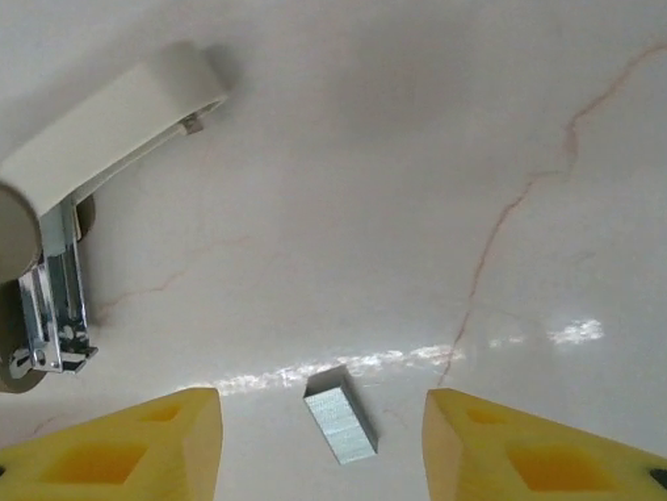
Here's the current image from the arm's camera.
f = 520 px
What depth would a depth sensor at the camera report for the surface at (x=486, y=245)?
About 13.5 centimetres.

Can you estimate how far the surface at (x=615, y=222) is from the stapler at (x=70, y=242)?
About 14.4 centimetres.

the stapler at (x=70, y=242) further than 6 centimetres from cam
Yes.

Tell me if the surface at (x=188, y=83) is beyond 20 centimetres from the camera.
No.

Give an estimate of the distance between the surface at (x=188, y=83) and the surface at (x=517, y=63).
About 7.6 centimetres.

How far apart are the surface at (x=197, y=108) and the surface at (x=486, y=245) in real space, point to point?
About 8.0 centimetres.

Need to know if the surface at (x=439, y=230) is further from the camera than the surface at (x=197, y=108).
Yes.

